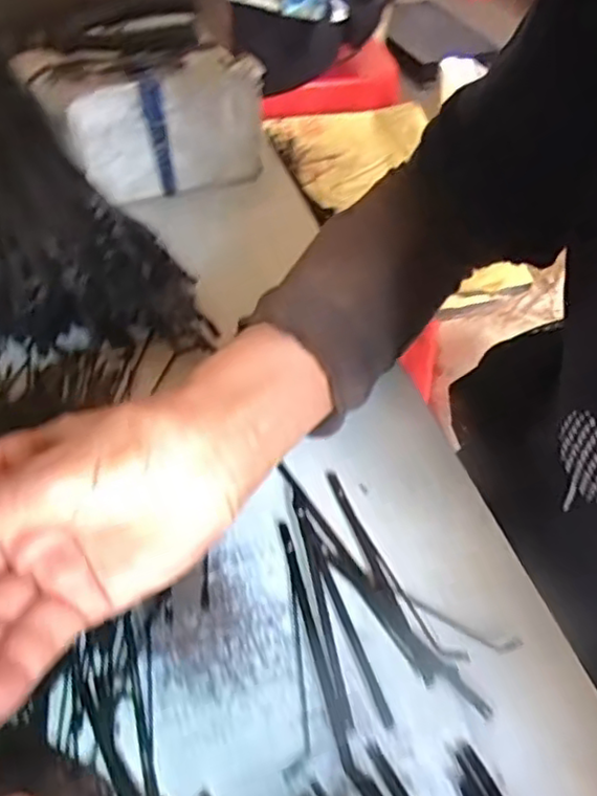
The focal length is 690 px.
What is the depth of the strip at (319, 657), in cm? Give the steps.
Opposite edges: (286, 523), (352, 768)
Physical size ~ 10.2 cm
Size in pixels = sqrt((352 - 286)**2 + (768 - 523)**2) = 254 px
Distance from the camera = focal length * physical size / size in pixels = 690 * 10.2 / 254 = 27.7 cm
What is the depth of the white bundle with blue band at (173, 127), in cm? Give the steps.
Opposite edges: (62, 136), (261, 96)
Physical size ~ 12.7 cm
Size in pixels = sqrt((261 - 62)**2 + (136 - 96)**2) = 203 px
Distance from the camera = focal length * physical size / size in pixels = 690 * 12.7 / 203 = 43.2 cm
